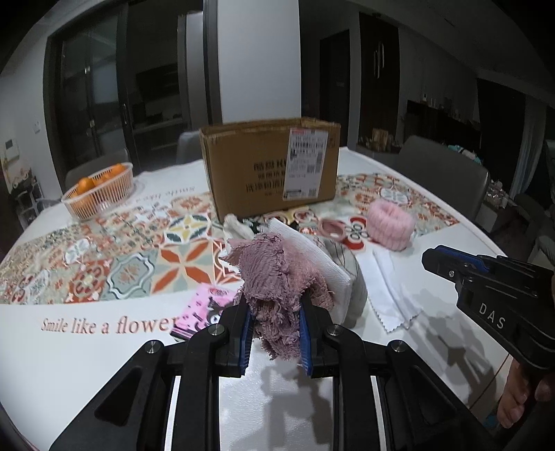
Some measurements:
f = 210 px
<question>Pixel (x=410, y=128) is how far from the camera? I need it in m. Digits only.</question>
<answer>2.17</answer>
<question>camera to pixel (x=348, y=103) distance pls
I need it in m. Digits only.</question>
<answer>2.39</answer>
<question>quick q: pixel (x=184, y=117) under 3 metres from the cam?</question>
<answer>Yes.</answer>
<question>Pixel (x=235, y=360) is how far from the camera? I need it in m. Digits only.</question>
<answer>0.06</answer>
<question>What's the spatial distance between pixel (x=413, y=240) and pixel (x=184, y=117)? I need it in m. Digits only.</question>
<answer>1.77</answer>
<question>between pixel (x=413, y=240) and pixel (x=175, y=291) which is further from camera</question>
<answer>pixel (x=413, y=240)</answer>
